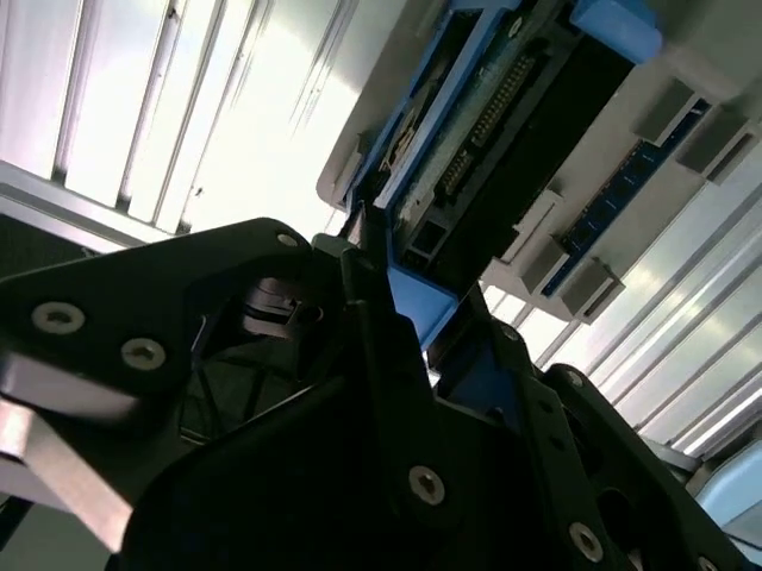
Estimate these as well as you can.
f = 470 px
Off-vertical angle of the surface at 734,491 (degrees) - 85 deg
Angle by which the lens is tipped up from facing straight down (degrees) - 30 deg
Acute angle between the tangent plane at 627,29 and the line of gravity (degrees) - 87 deg
